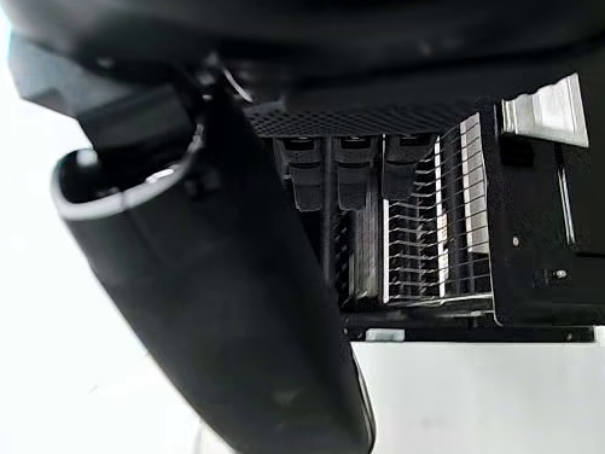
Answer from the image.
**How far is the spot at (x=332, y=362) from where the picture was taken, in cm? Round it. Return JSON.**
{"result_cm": 7}

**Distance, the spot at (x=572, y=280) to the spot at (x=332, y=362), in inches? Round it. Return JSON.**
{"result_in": 12}

